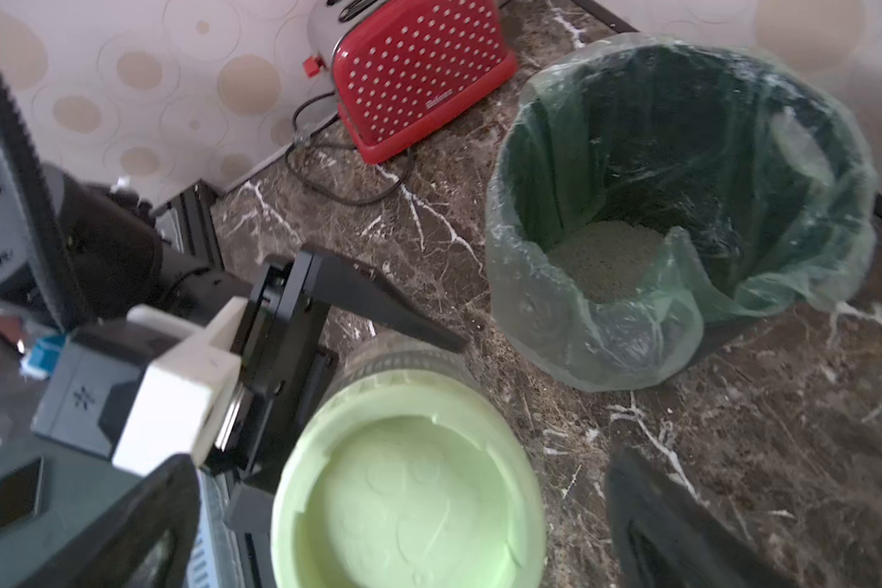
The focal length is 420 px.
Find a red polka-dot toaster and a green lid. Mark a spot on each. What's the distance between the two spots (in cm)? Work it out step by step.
Red polka-dot toaster: at (404, 28), depth ≈ 52.8 cm
Green lid: at (408, 504), depth ≈ 11.9 cm
Offset in the image plane ≈ 31.8 cm
Depth offset = 52.8 - 11.9 = 40.9 cm
Total distance = √(offset in the image plane² + depth offset²) = √(31.8² + 40.9²) = 51.8 cm
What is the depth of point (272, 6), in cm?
63.3
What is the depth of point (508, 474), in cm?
11.4
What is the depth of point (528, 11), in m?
0.71
